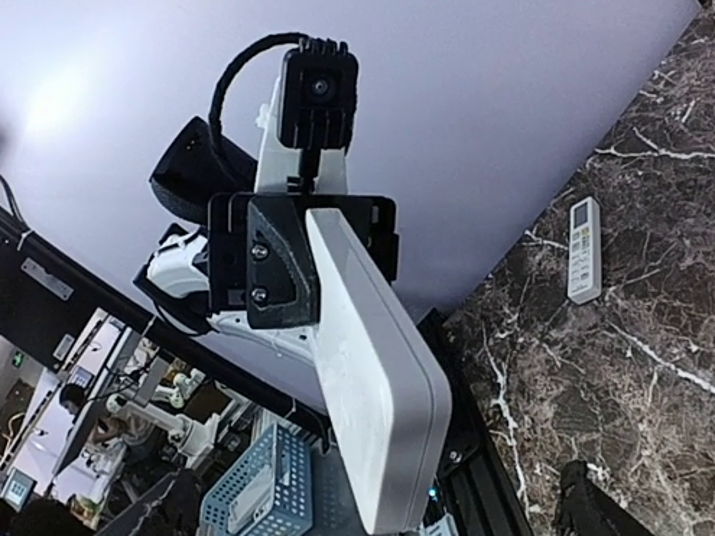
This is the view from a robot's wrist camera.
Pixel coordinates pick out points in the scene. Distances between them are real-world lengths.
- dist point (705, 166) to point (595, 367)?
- 25.5 cm
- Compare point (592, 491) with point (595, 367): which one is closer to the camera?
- Point (592, 491)
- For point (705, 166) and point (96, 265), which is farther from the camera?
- Point (96, 265)
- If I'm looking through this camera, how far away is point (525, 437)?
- 47.2 cm
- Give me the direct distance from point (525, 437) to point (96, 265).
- 65.8 cm
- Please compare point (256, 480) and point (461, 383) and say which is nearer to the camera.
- Point (461, 383)
